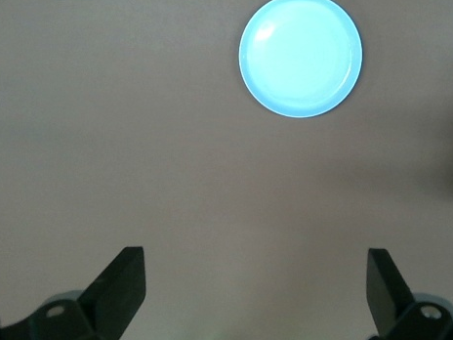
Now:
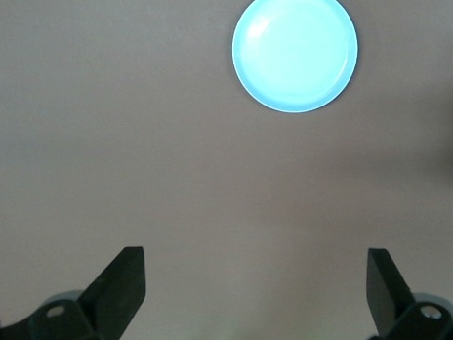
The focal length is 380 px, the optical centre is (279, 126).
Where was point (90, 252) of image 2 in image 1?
[84, 243]
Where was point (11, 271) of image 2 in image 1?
[3, 257]
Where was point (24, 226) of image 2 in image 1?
[20, 213]
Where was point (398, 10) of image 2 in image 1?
[404, 24]
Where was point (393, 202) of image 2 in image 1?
[387, 212]
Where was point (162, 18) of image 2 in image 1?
[172, 16]
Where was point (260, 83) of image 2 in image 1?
[264, 86]
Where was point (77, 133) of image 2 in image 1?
[79, 124]
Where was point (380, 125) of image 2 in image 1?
[379, 135]
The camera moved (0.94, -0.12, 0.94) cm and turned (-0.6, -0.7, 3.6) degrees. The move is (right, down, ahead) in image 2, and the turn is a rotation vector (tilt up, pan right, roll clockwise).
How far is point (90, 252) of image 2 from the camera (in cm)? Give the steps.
In image 1: (84, 243)
Lens distortion: small
Without the rotation = (84, 243) rotated by (0.6, 0.7, -3.6) degrees = (98, 250)
Parallax in x = 98 - 90 = 8 px, too small to triangulate
Depth by eye ~ 66.6 cm
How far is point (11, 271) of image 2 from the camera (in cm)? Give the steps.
In image 1: (3, 257)
Lens distortion: small
Without the rotation = (3, 257) rotated by (0.6, 0.7, -3.6) degrees = (20, 268)
Parallax in x = 20 - 11 = 9 px, too small to triangulate
Depth by eye ~ 68.4 cm
